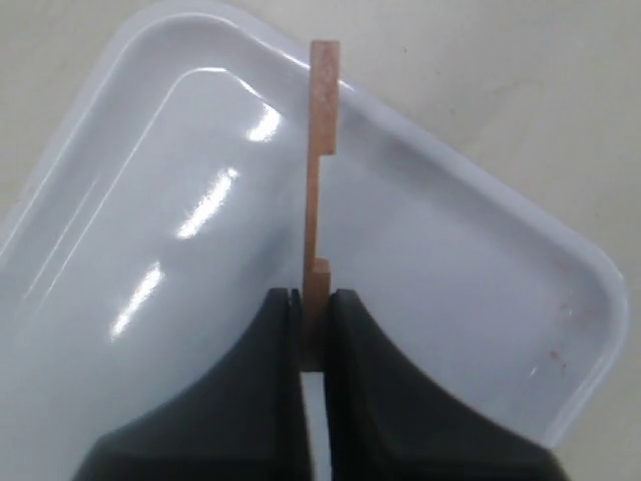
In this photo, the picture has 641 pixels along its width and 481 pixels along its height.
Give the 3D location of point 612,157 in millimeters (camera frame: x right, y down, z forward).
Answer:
(99, -20, 167)

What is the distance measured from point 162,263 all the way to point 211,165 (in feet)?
0.119

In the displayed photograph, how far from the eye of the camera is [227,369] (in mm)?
80

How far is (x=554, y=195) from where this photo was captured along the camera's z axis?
0.168 m

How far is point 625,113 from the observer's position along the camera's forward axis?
0.543ft

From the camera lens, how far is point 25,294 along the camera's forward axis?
162 mm

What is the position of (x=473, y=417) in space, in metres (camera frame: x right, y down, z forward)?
(0.021, 0.027, 0.066)

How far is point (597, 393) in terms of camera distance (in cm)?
17.8

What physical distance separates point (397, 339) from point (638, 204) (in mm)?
94

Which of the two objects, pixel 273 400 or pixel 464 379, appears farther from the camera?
pixel 464 379

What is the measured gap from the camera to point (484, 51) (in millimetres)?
162

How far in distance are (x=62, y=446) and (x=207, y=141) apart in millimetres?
115

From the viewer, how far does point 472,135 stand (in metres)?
0.165

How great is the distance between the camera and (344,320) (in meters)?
0.098

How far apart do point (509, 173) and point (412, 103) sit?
0.133 feet

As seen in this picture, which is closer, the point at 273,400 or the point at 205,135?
the point at 273,400
